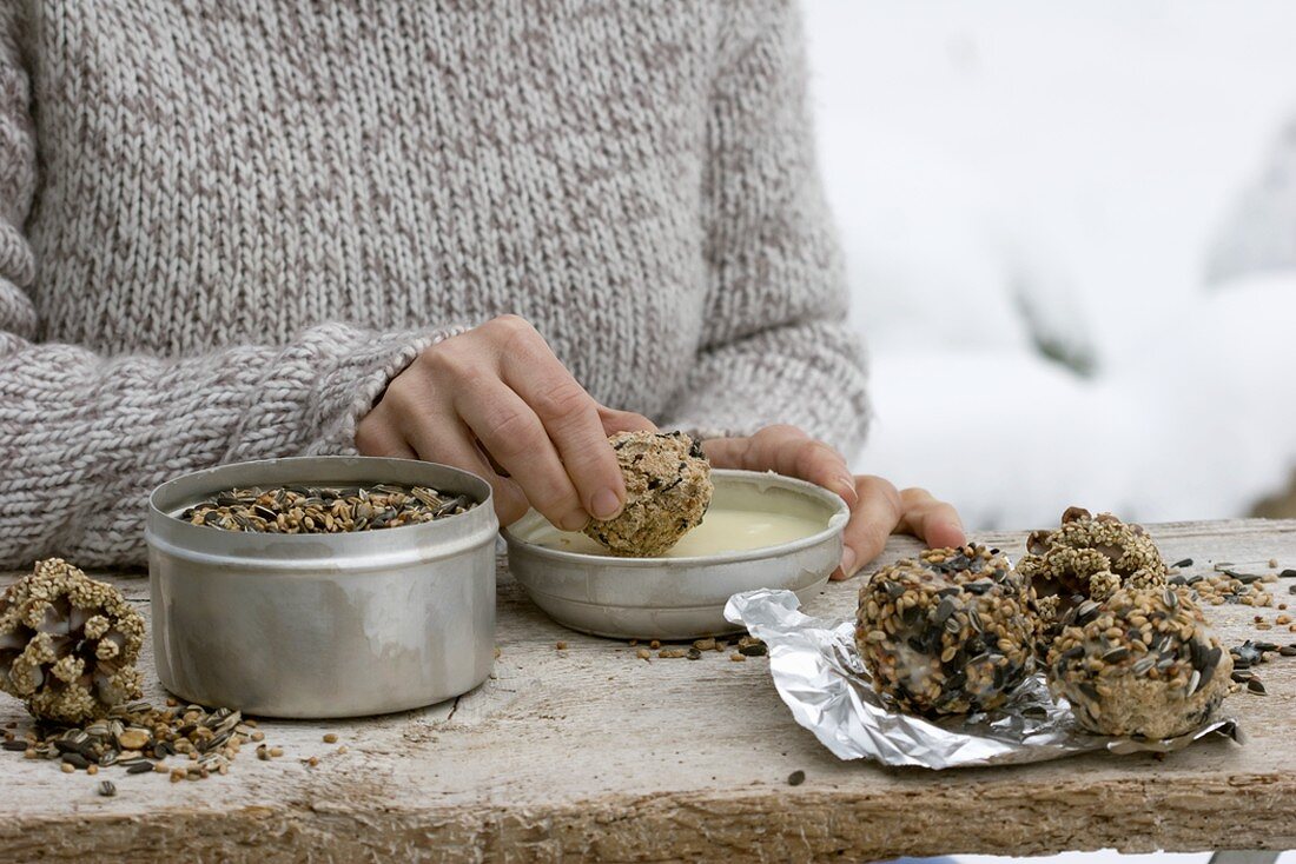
Q1. The crumpled foil @ (904, 736) length, in metres?
A1. Around 0.199 metres

Q2. What would you say the width of the metal dish @ (322, 598) is, in metres?
A2. Around 0.129 metres

Q3. Is the seed-covered pine cone @ (1088, 563) small enough across to fit a 0.028 metres opening?
A3. No

Q4. width of the seed-covered fat ball @ (947, 630), in metres?
A4. Around 0.068 metres

